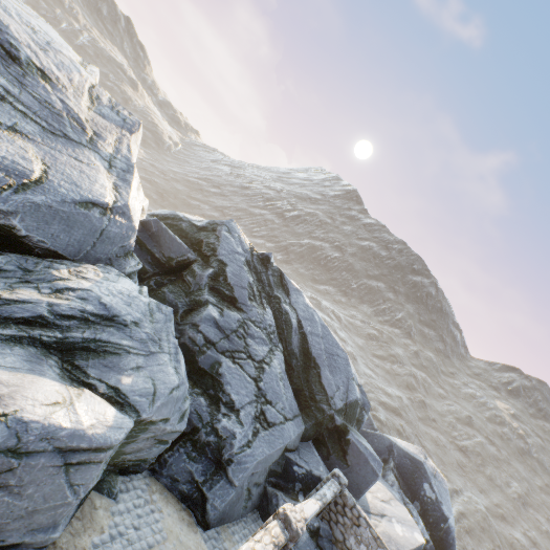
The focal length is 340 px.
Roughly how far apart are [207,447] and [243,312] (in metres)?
5.54

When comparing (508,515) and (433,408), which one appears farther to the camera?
(433,408)

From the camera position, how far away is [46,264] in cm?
931

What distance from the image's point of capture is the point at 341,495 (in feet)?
42.1

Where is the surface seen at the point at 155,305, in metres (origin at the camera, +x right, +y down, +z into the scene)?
(-3.85, 0.99, 11.26)

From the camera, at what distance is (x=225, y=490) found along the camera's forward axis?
10.6m

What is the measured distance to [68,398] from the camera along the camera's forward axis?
23.2ft

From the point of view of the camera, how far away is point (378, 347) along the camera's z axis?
6394cm

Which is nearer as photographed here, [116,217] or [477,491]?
[116,217]

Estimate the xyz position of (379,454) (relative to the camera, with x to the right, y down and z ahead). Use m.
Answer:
(6.69, 11.35, 20.98)

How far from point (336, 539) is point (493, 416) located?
74.2m

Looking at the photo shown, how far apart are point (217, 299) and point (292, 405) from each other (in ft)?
17.9

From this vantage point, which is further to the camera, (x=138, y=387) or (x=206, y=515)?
(x=206, y=515)

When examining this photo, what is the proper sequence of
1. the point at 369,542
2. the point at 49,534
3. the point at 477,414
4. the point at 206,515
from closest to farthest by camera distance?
the point at 49,534 → the point at 206,515 → the point at 369,542 → the point at 477,414

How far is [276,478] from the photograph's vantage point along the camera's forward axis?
45.0 ft

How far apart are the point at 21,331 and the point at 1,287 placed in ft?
4.32

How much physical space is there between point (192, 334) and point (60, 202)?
598cm

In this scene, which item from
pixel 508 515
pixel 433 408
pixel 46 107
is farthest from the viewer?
pixel 433 408

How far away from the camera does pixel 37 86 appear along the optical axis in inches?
438

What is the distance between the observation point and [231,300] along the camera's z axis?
49.2 feet

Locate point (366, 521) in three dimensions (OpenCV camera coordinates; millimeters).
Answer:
(3404, 9101, 12310)

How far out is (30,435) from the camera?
6.02 metres

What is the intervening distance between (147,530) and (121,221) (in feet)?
29.0
